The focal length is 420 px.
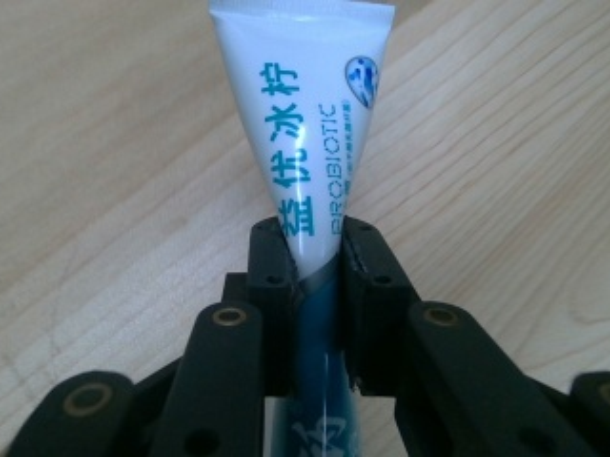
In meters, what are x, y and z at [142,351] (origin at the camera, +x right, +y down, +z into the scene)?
(-0.057, 0.043, 0.139)

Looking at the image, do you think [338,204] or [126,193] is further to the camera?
[126,193]

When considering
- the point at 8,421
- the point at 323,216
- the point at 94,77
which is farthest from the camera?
the point at 94,77

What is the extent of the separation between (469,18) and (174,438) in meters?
0.179

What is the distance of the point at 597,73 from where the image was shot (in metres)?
0.166

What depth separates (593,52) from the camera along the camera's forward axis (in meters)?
0.167

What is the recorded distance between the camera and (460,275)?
150 millimetres

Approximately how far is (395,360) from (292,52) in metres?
0.065

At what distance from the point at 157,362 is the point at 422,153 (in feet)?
0.396

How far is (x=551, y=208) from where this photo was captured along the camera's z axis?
15.6 centimetres

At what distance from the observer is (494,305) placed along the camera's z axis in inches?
5.86

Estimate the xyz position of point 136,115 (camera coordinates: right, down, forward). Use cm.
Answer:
(-6.4, -4.3, 15.2)

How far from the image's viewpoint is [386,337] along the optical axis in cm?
8.1

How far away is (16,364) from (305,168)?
0.127 metres

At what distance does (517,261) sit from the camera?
0.499ft

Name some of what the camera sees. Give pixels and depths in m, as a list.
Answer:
- tube (313,143): 0.085 m

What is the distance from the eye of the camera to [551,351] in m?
0.147

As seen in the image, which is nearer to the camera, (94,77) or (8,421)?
(8,421)
